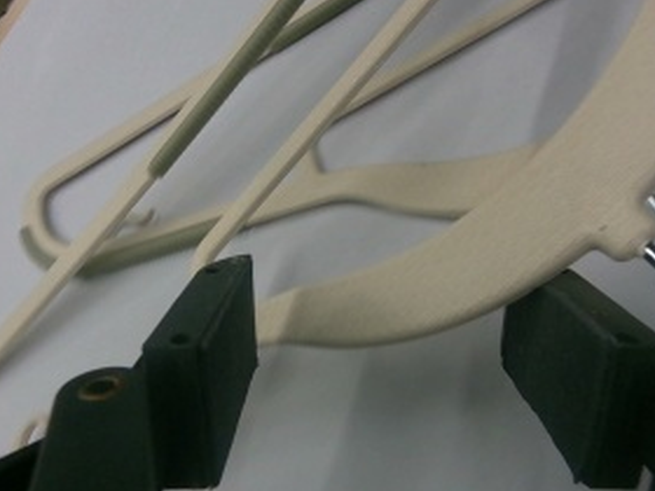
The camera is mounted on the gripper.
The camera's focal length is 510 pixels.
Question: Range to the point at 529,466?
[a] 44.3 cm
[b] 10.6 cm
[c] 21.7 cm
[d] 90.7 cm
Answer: b

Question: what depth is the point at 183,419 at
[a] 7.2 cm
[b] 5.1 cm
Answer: a

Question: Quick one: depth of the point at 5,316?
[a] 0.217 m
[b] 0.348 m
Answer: a

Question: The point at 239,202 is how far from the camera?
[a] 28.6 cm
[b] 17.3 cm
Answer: b

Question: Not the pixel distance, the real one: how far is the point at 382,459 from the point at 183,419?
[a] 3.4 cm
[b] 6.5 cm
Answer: b

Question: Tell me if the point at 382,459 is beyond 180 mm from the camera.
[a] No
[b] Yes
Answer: a

